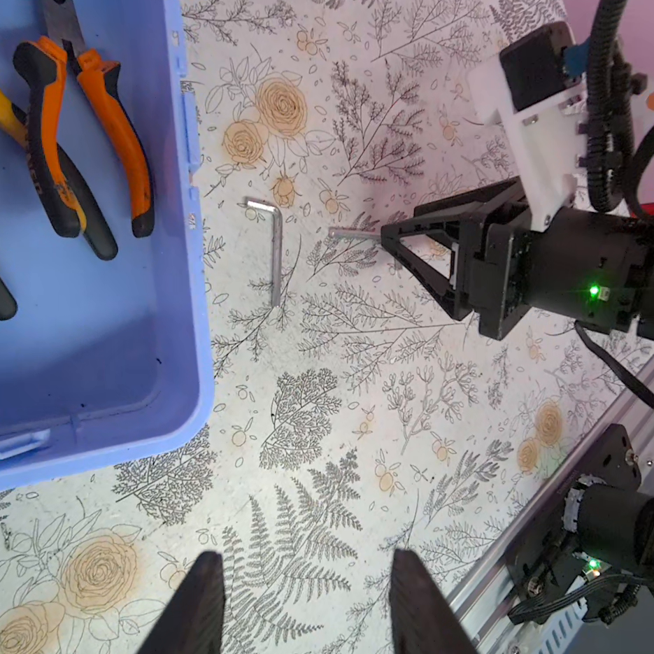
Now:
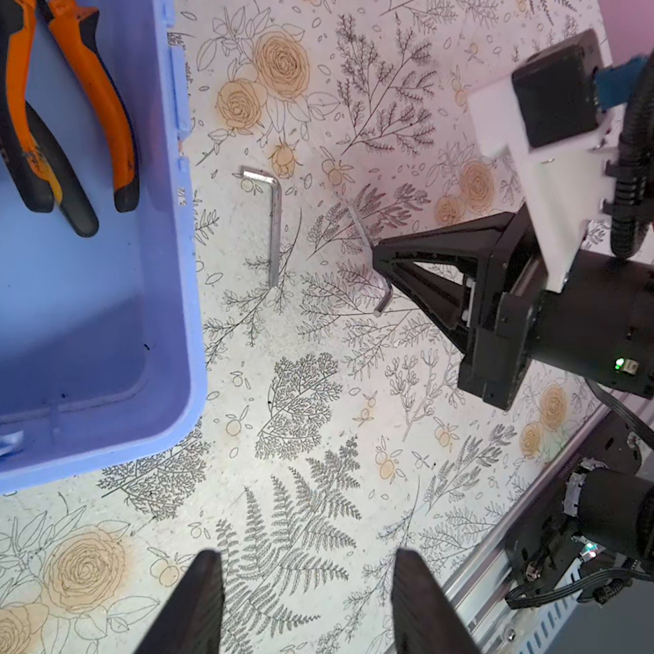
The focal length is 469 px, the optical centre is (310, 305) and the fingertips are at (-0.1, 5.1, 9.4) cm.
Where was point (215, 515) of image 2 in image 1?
[222, 522]
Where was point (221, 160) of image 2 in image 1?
[227, 192]
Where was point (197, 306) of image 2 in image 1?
[206, 320]
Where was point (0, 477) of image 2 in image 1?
[31, 468]
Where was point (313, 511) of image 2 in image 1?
[315, 521]
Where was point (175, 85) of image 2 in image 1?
[187, 125]
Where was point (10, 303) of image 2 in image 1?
[37, 322]
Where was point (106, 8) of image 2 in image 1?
[127, 62]
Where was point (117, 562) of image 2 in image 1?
[129, 565]
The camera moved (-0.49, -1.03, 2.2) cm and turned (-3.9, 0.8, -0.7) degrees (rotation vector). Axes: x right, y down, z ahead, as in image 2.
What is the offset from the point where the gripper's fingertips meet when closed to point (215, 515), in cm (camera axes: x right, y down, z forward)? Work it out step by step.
Match in image 1: (222, 522)
Lens distortion: small
With the camera's turn undone = (222, 522) rotated by (3.9, -0.8, 0.7) degrees = (215, 484)
Parallax in y = 484 - 515 = -31 px
Pixels from centre = 484 - 305 = 179 px
Depth = (focal length · move down - pixels from centre · move ahead) / parallax = (469 · (-1.03) - 179 · 2.2) / (-31) = (-483.07 - 393.8) / (-31) = -876.87 / (-31) = 28.3 cm
Right of the camera ≈ -5.7 cm
Down from the camera ≈ 11.8 cm
Offset = (right, down, depth) - fingertips = (-5.7, 11.8, 28.3) - (-0.1, 5.1, 9.4) = (-5.6, 6.7, 18.9) cm
Between the fingers? no
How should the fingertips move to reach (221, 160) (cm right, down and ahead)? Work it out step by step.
Match in image 1: (227, 192)
Lens distortion: small
With the camera's turn undone = (227, 192) rotated by (3.9, -0.8, 0.7) degrees = (220, 156)
Parallax in y = 156 - 160 = -4 px, too small to triangulate
Estimated depth ≈ 27.4 cm
Right of the camera ≈ -5.2 cm
Down from the camera ≈ -8.0 cm
Offset = (right, down, depth) - fingertips = (-5.2, -8.0, 27.4) - (-0.1, 5.1, 9.4) = (-5.1, -13.1, 18.0) cm
Between the fingers? no
